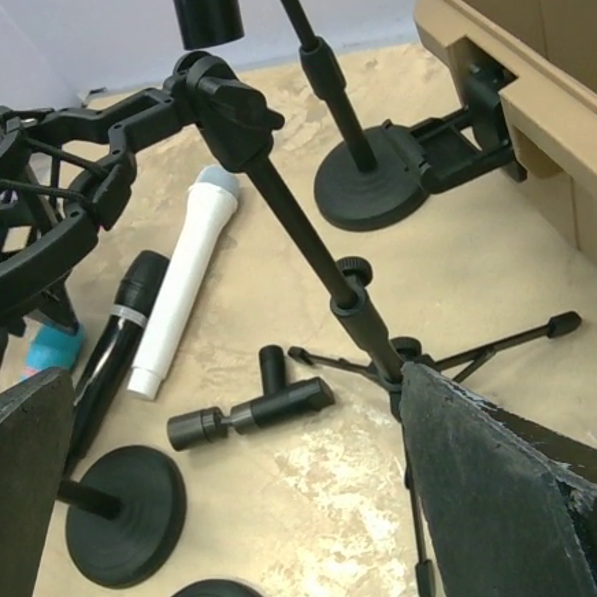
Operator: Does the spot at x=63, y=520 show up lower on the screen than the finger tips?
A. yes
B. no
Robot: A. yes
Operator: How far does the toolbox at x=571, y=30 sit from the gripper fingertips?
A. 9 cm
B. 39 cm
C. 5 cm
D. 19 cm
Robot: B. 39 cm
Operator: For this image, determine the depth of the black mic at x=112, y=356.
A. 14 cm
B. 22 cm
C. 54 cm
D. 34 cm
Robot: C. 54 cm
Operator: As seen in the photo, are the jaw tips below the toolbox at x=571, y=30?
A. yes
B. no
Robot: A. yes
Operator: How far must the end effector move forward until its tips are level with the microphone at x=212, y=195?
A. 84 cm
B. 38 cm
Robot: B. 38 cm
